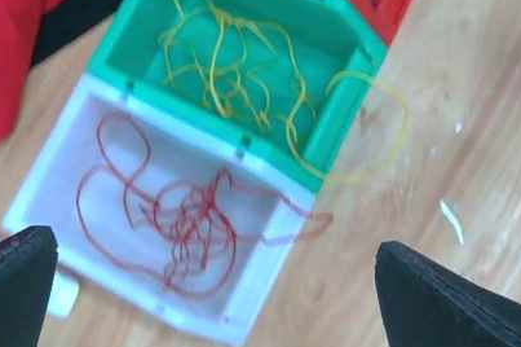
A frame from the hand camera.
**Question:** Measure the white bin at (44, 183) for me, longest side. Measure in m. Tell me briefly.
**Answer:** Lengthwise, the white bin at (44, 183) comes in at around 0.184 meters.

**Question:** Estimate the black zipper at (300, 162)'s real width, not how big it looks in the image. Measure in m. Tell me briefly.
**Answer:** I can't tell, because I don't see any black zipper.

